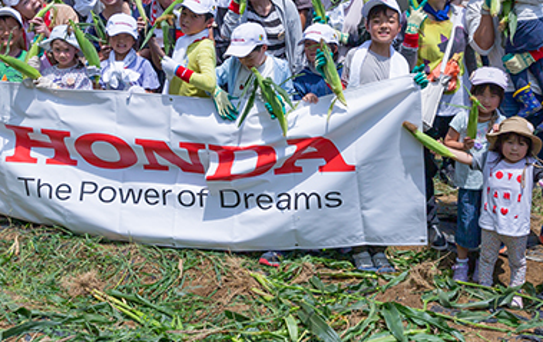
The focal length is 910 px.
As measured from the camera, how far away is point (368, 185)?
563 centimetres

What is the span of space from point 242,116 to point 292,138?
1.16ft

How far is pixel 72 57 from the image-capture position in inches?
239

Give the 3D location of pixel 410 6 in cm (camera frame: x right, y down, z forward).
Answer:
(92, -109, 595)

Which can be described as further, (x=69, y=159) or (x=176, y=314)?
(x=69, y=159)

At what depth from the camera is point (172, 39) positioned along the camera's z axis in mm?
6626

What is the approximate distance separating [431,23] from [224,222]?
1.82m

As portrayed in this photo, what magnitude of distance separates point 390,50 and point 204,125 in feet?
4.12

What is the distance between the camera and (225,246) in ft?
19.0

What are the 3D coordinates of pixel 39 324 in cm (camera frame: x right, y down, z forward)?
(-123, 81, 486)

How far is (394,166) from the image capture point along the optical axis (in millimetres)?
5592

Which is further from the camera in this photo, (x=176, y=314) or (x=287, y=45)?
(x=287, y=45)

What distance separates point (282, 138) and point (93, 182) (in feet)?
4.35

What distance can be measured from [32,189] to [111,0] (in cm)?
142

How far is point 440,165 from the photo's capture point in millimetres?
7257

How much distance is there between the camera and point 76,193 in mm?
6011

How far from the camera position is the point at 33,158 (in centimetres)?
608

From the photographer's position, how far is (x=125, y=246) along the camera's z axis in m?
5.91

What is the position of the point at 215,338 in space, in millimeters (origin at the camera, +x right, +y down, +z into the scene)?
(-290, 860, 4758)

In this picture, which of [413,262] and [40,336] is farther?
[413,262]

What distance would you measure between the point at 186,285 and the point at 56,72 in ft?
5.87
